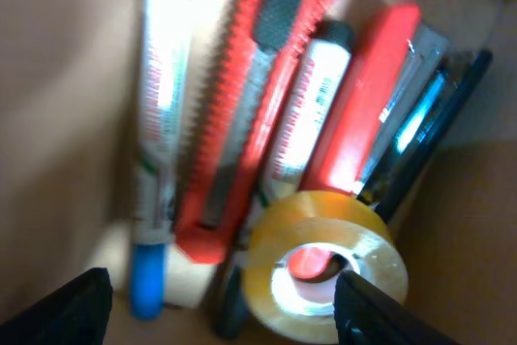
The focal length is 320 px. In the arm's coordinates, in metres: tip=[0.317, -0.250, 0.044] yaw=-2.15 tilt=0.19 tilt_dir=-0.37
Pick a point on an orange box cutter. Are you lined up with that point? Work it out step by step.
Orange box cutter: at (345, 144)
Going straight down, the gripper lands at: (220, 231)
Offset right in the image ≈ 0.043 m
Offset up in the image ≈ 0.040 m
Image right, in the arm's axes = (cos(yaw), sin(yaw)) = (cos(-2.15), sin(-2.15)) = (-0.547, -0.837)
Image up, in the arm's axes = (-sin(yaw), cos(yaw)) = (0.837, -0.547)
Move = offset right × image right + offset up × image up = 0.043 × (-0.547, -0.837) + 0.040 × (0.837, -0.547) = (0.010, -0.058) m
Goal = tip + move = (0.317, -0.250) + (0.010, -0.058) = (0.327, -0.308) m
Length of the move = √(0.010² + (-0.058)²) = 0.059 m
Lined up (within 0.02 m)? 0.059 ≥ 0.02, so no
